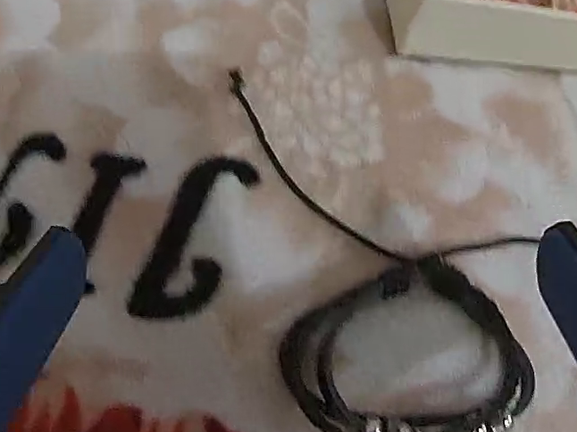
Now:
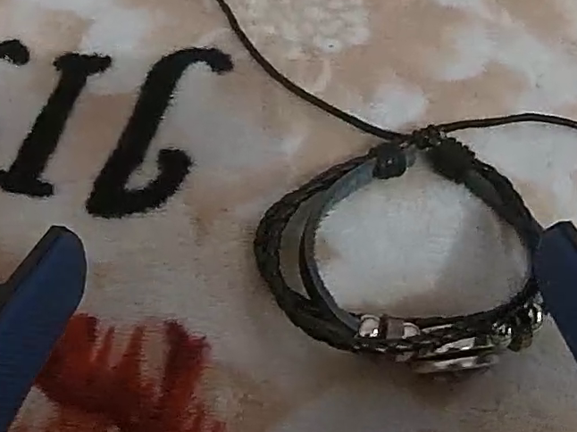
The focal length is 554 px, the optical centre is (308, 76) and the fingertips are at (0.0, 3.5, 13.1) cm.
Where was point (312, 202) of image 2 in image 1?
[329, 318]
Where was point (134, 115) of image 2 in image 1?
[168, 220]
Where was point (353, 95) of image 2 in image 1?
[365, 214]
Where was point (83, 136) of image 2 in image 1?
[120, 236]
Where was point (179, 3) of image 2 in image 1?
[209, 105]
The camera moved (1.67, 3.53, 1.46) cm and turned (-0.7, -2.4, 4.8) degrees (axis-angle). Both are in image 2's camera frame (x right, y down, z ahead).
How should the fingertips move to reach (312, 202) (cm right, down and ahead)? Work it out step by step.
Match in image 1: (329, 318)
Lens distortion: too large to triangulate
Depth by eye ≈ 13.2 cm
Right of the camera = (x − centre x) × depth / focal length = (312 − 308) × 13.2 / 554 = 0.1 cm
Down from the camera = (y − centre y) × depth / focal length = (202 − 76) × 13.2 / 554 = 3.0 cm
Offset = (right, down, depth) − fingertips = (0.1, 3.0, 13.2) − (0.0, 3.5, 13.1) = (0.1, -0.5, 0.1) cm
Between the fingers? yes
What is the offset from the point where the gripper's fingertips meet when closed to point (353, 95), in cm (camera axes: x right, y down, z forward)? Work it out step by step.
Match in image 1: (365, 214)
Lens distortion: small
Without the rotation = (365, 214) rotated by (0.7, 2.4, -4.8) degrees = (399, 201)
Shift in y = 201 − 95 = 106 px
Pixels from centre = 201 − 76 = 125 px
Depth = (focal length × move down − pixels from centre × move ahead) / shift = (554 × 3.53 − 125 × 1.46) / 106 = (1955.62 − 182.5) / 106 = 1773.12 / 106 = 16.7 cm
Right of the camera = (x − centre x) × depth / focal length = (353 − 308) × 16.7 / 554 = 1.4 cm
Down from the camera = (y − centre y) × depth / focal length = (95 − 76) × 16.7 / 554 = 0.6 cm
Offset = (right, down, depth) − fingertips = (1.4, 0.6, 16.7) − (0.0, 3.5, 13.1) = (1.4, -2.9, 3.6) cm
Between the fingers? no
